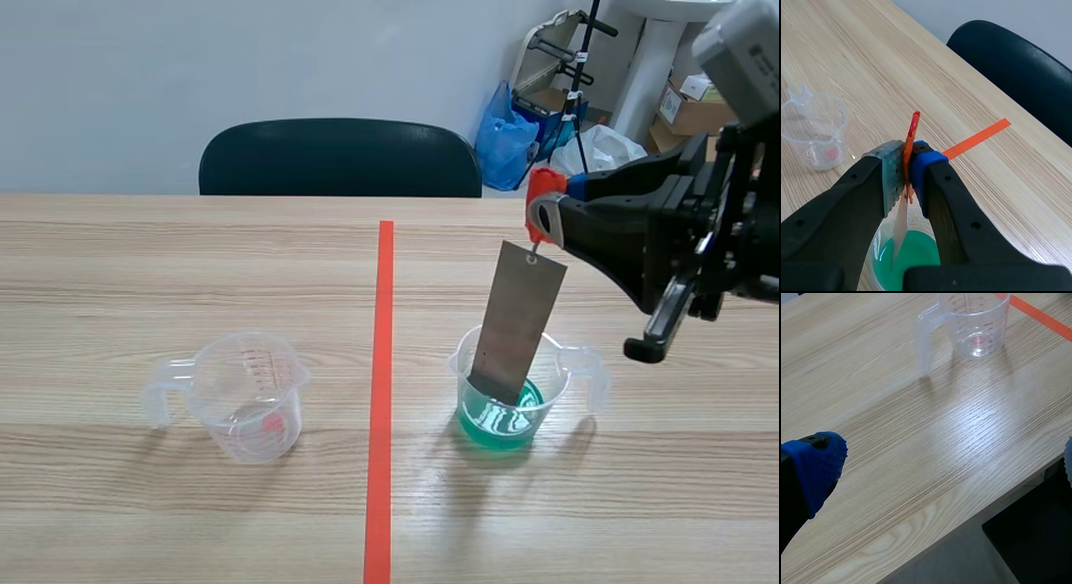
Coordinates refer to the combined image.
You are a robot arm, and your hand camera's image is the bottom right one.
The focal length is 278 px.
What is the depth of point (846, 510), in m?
0.307
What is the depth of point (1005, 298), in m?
0.318
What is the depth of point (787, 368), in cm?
46.3
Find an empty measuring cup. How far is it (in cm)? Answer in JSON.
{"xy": [974, 315], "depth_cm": 31.6}
